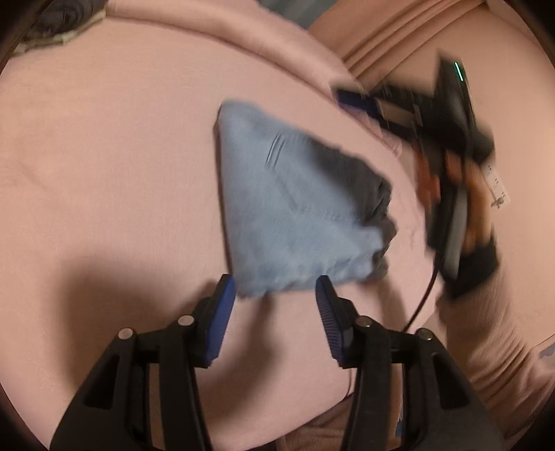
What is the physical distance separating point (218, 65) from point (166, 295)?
1.095ft

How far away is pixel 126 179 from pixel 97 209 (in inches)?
1.16

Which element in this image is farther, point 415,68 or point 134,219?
point 415,68

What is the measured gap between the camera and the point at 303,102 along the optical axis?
1.250 ft

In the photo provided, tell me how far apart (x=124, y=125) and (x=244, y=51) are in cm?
42.4

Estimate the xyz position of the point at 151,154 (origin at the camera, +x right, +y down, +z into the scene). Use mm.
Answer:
(-93, -55, 135)

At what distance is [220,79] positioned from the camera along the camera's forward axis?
24.0cm

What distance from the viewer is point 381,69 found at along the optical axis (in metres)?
1.20

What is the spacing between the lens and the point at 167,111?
160 mm

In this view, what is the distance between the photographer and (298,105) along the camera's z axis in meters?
0.35

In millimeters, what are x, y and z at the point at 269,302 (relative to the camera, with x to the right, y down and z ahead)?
(-5, 53, 144)

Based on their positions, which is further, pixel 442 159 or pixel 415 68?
pixel 415 68

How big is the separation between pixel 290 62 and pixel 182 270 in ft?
1.94

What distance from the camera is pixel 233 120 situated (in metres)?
0.18

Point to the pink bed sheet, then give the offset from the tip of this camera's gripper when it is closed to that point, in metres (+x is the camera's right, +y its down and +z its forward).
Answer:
(104, 167), offset (-0.117, -0.076, -0.023)

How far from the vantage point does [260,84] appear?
309 mm

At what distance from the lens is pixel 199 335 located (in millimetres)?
68

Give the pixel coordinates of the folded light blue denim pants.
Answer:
[298,212]

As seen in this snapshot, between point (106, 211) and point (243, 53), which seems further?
point (243, 53)
